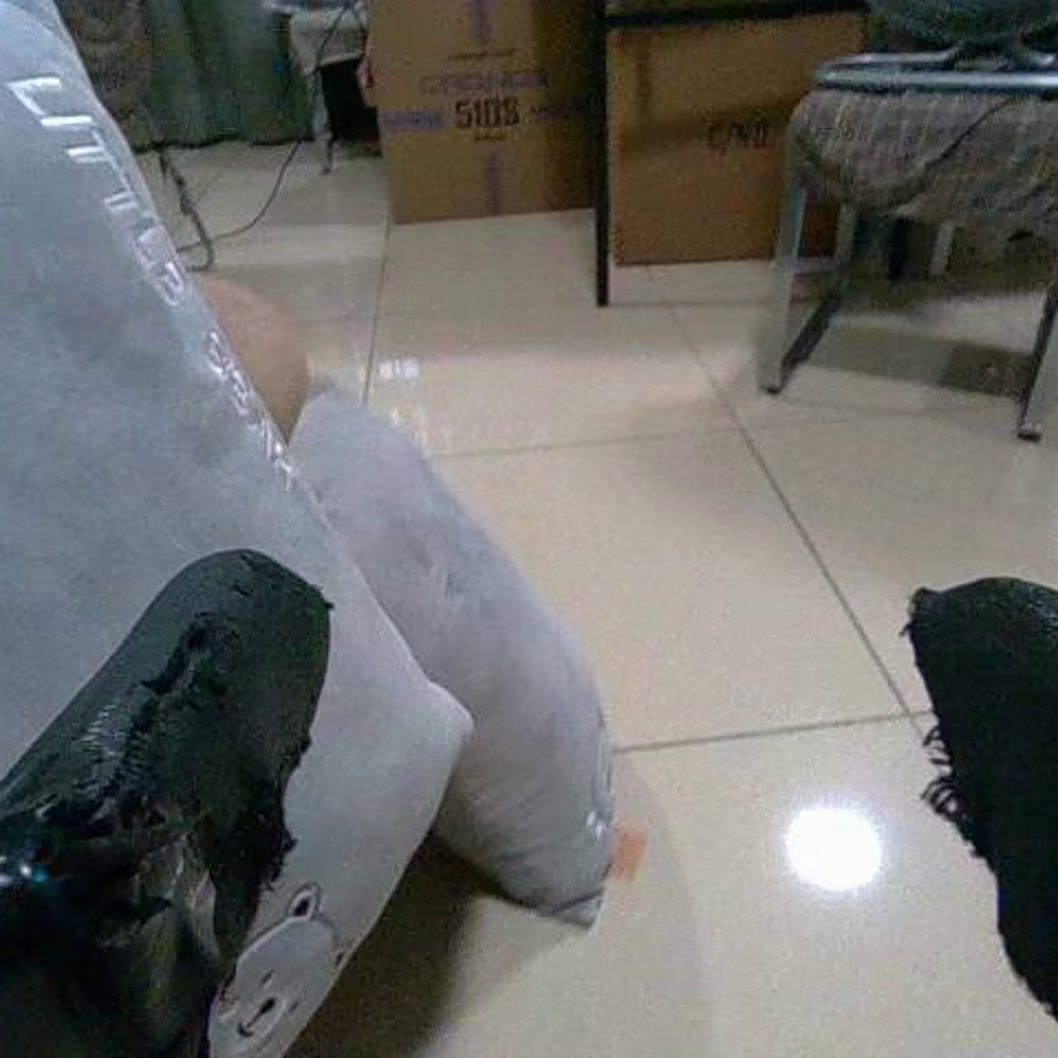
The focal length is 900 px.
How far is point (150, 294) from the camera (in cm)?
29.1
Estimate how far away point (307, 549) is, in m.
0.348
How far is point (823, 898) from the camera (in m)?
0.687
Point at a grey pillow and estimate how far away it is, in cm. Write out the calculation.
Pixel: (525, 814)
Edge pixels: (389, 426), (577, 920)
Span in the image = sqrt((577 - 389)**2 + (920 - 426)**2) = 529 px
Physical span ~ 38.7 cm
Distance = focal length * physical span / span in the image = 900 * 38.7 / 529 = 65.8 cm
